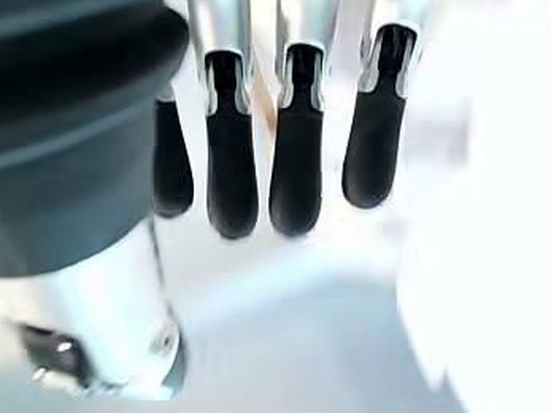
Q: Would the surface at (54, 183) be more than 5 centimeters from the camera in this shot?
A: Yes
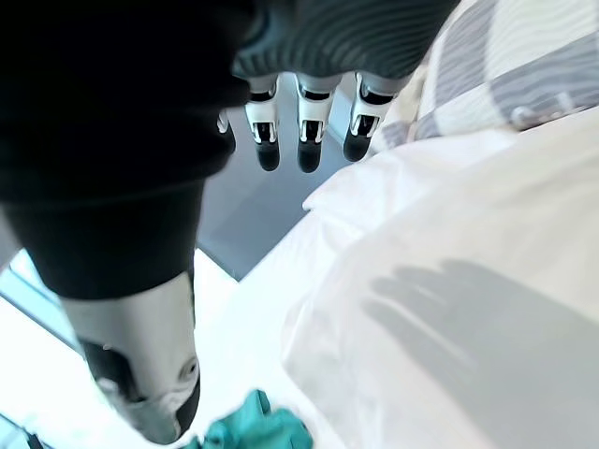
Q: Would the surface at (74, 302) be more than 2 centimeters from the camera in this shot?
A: Yes
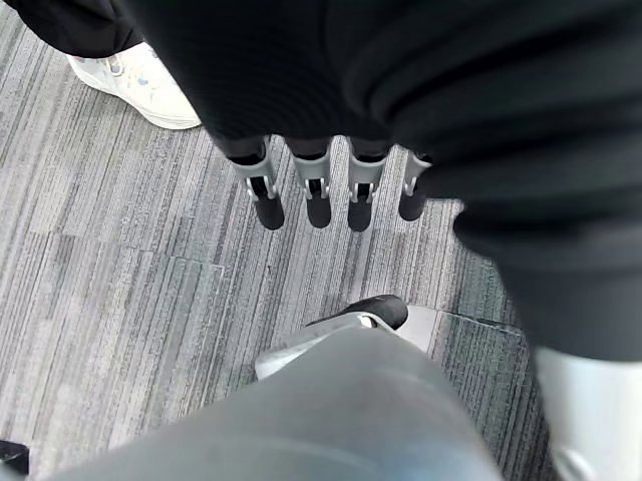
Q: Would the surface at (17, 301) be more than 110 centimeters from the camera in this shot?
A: No
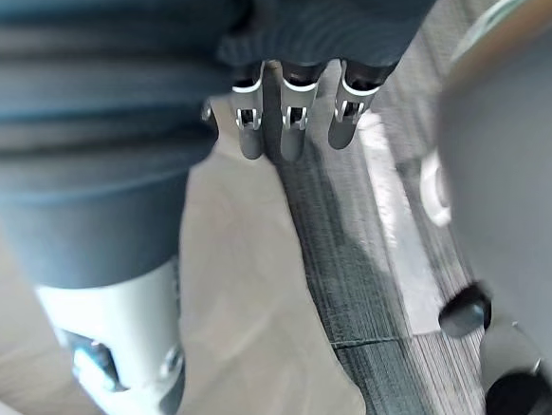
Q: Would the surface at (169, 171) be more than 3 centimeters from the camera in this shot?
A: Yes
